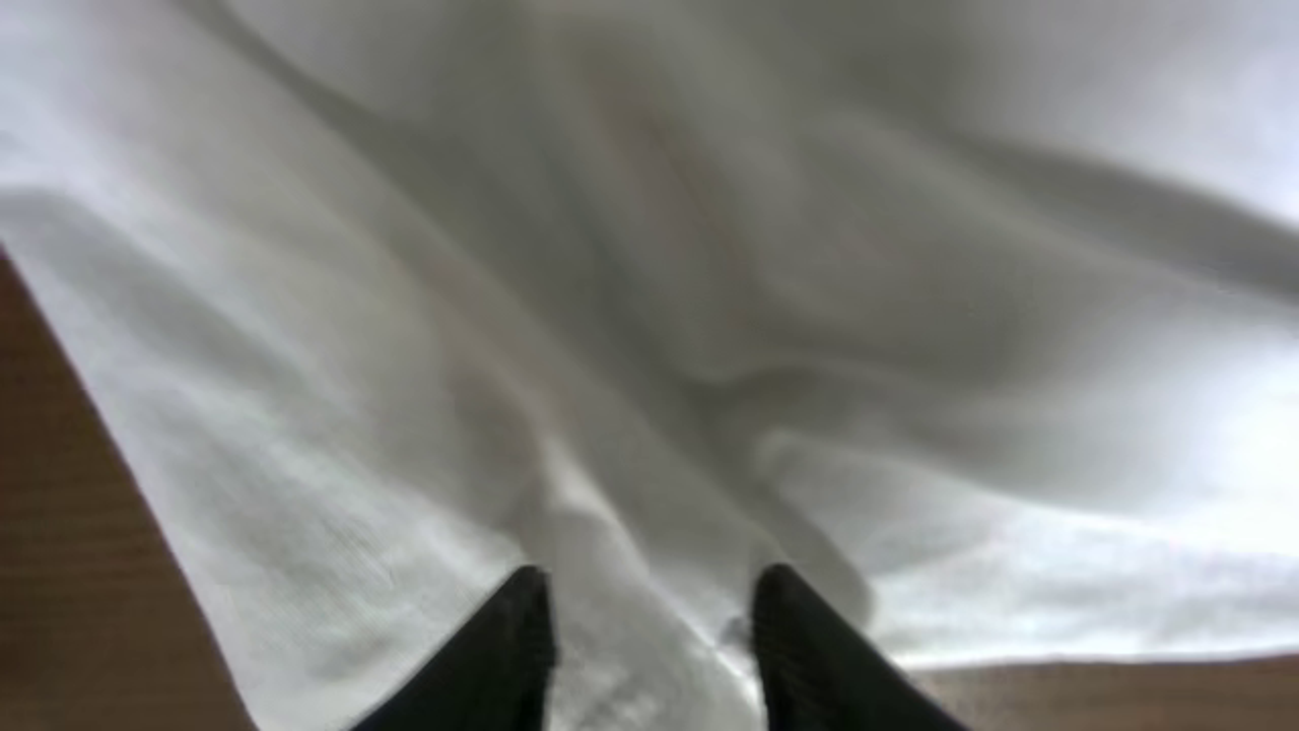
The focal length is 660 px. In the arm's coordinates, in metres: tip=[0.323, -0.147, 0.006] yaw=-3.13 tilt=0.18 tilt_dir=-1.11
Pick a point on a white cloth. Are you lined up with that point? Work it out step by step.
White cloth: at (646, 295)
Going straight down, the gripper lands at: (659, 526)
Gap right in the image ≈ -0.002 m
Gap up in the image ≈ 0.041 m
Image right, in the arm's axes = (cos(yaw), sin(yaw)) = (cos(-3.13), sin(-3.13)) = (-1.000, -0.012)
Image up, in the arm's axes = (-sin(yaw), cos(yaw)) = (0.012, -1.000)
Move = gap right * image right + gap up * image up = -0.002 * (-1.000, -0.012) + 0.041 * (0.012, -1.000) = (0.002, -0.041) m
Goal = tip + move = (0.323, -0.147) + (0.002, -0.041) = (0.325, -0.188) m
Length of the move = sqrt(0.002^2 + (-0.041)^2) = 0.041 m
Lined up (within 0.02 m)? 0.041 >= 0.02, so no
